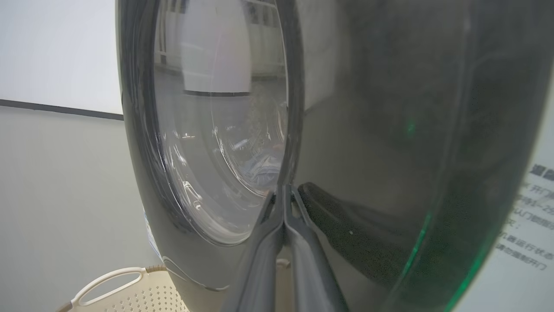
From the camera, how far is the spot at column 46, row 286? 41.6 centimeters.
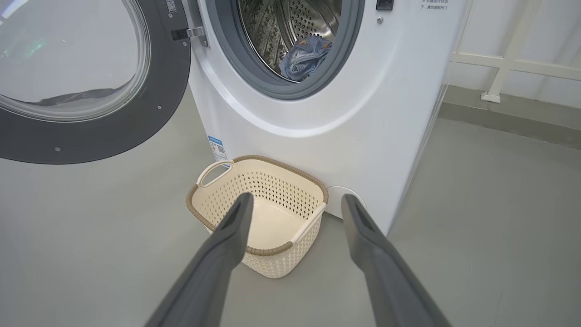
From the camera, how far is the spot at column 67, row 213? 63.0 centimeters.
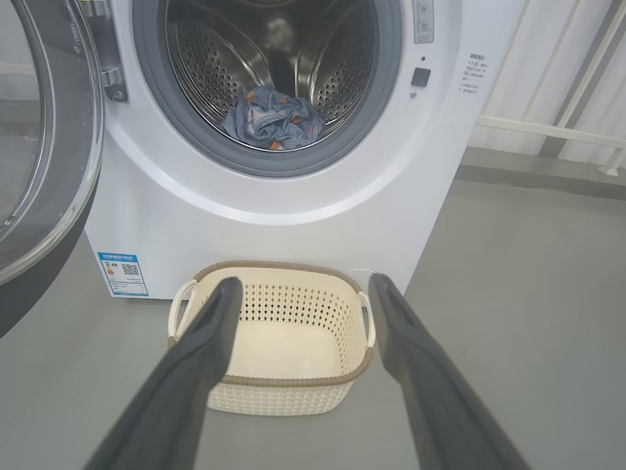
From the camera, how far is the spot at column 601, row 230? 107.8 centimeters.
